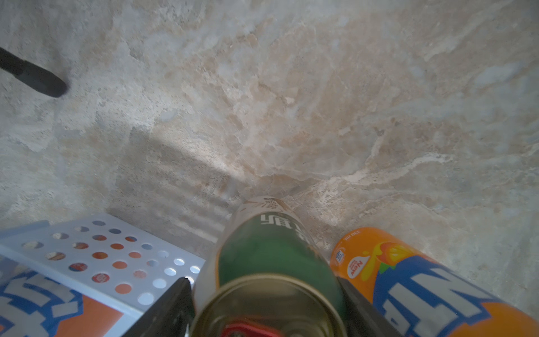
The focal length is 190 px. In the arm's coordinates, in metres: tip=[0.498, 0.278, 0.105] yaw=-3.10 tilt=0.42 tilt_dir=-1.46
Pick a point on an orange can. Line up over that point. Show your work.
Orange can: pixel (425, 300)
Going straight down, the gripper lands at: (263, 285)
Offset right in the image ≈ 0.076 m
Offset up in the image ≈ -0.001 m
Image right, in the arm's axes = (cos(yaw), sin(yaw)) = (cos(-3.10), sin(-3.10)) = (-0.999, -0.042)
Image up, in the arm's axes = (-sin(yaw), cos(yaw)) = (0.042, -0.999)
Move = offset right × image right + offset up × image up = 0.076 × (-0.999, -0.042) + (-0.001) × (0.042, -0.999) = (-0.076, -0.002) m
Goal = tip + move = (0.498, 0.278) + (-0.076, -0.002) = (0.422, 0.276) m
Length of the move = √((-0.076)² + (-0.002)²) = 0.076 m
Lined up before the move (within 0.02 m)? 0.076 ≥ 0.02, so no
